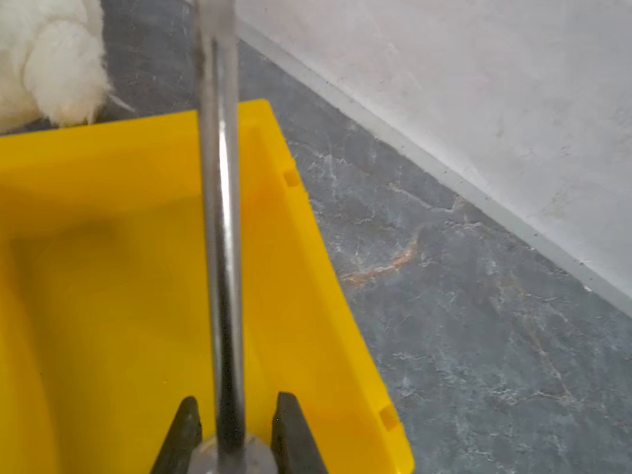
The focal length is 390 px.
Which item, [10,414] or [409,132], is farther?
[409,132]

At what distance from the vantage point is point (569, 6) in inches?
9.51

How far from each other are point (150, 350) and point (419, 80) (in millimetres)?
251

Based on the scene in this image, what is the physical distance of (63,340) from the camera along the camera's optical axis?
16.1 centimetres

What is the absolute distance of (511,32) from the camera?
10.17 inches

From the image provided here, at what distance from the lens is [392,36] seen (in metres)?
0.275

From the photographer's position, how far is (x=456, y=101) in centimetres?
30.9

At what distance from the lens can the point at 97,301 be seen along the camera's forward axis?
172mm

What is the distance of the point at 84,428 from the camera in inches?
6.26

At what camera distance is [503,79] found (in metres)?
0.287

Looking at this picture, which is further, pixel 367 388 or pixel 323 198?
pixel 323 198

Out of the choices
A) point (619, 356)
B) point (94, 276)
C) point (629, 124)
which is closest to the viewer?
point (94, 276)

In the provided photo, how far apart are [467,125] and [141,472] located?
0.996 feet

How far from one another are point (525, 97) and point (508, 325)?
15.1 cm

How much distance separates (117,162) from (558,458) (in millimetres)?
333

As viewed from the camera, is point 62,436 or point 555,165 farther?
point 555,165

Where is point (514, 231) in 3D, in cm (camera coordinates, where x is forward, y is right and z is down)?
(36.4, 15.8, -0.7)

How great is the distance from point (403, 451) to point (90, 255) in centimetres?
15.2

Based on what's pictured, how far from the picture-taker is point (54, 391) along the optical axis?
15.5 cm

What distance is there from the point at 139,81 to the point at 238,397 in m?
0.207

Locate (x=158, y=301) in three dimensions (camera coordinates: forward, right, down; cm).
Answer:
(18.8, -7.9, 3.0)

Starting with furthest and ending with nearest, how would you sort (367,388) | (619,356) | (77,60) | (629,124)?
1. (619,356)
2. (629,124)
3. (367,388)
4. (77,60)

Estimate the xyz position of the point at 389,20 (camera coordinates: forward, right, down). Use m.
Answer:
(0.266, 0.047, -0.135)
